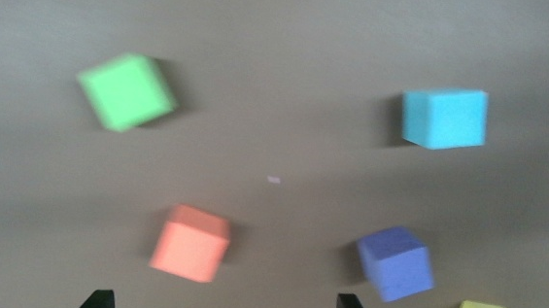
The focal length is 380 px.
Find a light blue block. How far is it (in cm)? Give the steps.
Position in the image: (444, 118)
Edge pixels: (444, 89), (444, 149)
Span in pixels = 149 - 89 = 60 px
Actual span ≈ 6.3 cm
Distance = focal length × actual span / span in pixels = 380 × 6.3 / 60 = 39.9 cm
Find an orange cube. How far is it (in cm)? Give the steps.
Position in the image: (189, 243)
Edge pixels: (181, 276), (204, 212)
Span in pixels = √((204 - 181)² + (276 - 212)²) = 68 px
Actual span ≈ 7.9 cm
Distance = focal length × actual span / span in pixels = 380 × 7.9 / 68 = 44.1 cm
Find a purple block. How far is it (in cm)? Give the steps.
Position in the image: (394, 263)
Edge pixels: (385, 229), (407, 295)
Span in pixels = √((407 - 385)² + (295 - 229)²) = 70 px
Actual span ≈ 8.4 cm
Distance = focal length × actual span / span in pixels = 380 × 8.4 / 70 = 45.6 cm
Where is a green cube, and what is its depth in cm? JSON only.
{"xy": [127, 91], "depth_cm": 36.6}
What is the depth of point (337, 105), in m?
0.44
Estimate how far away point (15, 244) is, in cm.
46.1
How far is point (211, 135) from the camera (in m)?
0.44
